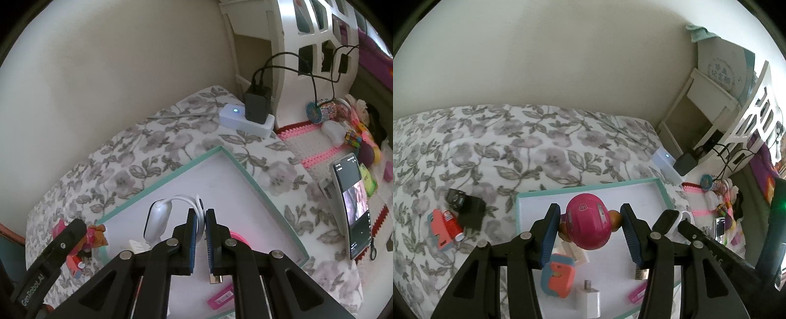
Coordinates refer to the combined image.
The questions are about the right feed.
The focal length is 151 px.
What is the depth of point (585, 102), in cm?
46.0
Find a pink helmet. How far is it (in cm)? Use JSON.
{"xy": [587, 224], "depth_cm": 9.1}
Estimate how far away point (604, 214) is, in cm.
9.9
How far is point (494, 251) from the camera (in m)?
0.06
